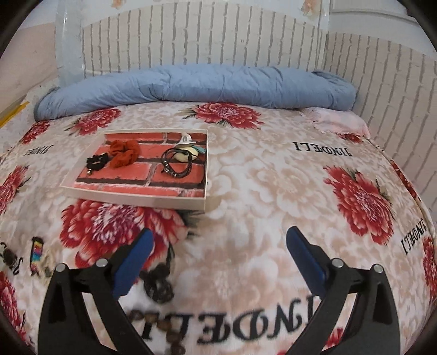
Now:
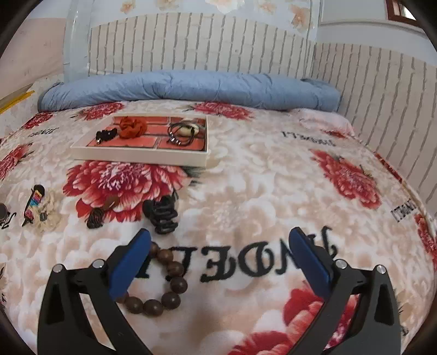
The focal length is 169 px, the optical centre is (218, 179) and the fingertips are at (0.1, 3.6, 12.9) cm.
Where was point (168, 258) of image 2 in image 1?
[167, 328]
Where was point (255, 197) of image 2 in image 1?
[257, 255]
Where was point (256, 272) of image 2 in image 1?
[248, 337]
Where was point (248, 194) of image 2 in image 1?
[250, 251]
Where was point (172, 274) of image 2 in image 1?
[171, 341]
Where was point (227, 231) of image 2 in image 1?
[224, 298]
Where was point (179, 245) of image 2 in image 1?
[176, 311]
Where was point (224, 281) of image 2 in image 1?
[218, 344]
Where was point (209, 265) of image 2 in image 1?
[205, 330]
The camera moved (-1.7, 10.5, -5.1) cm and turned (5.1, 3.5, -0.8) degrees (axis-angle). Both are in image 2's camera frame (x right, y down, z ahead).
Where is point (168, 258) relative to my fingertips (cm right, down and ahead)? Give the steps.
Match in image 1: (167, 328)
Lens distortion: too large to triangulate
Estimated depth ~ 16.6 cm
Right of the camera ~ -5.6 cm
Down from the camera ~ 8.8 cm
Offset = (right, down, depth) - fingertips = (-5.6, 8.8, 16.6) - (0.1, 3.6, 12.9) = (-5.7, 5.2, 3.7) cm
Between the fingers? no
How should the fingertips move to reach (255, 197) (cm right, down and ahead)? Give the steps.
Match in image 1: (257, 255)
Lens distortion: too large to triangulate
Estimated depth ~ 27.8 cm
Right of the camera = (x - centre x) * depth / focal length = (255 - 218) * 27.8 / 169 = 6.1 cm
Down from the camera = (y - centre y) * depth / focal length = (197 - 179) * 27.8 / 169 = 3.0 cm
Offset = (right, down, depth) - fingertips = (6.1, 3.0, 27.8) - (0.1, 3.6, 12.9) = (6.0, -0.6, 14.9) cm
Between the fingers? no
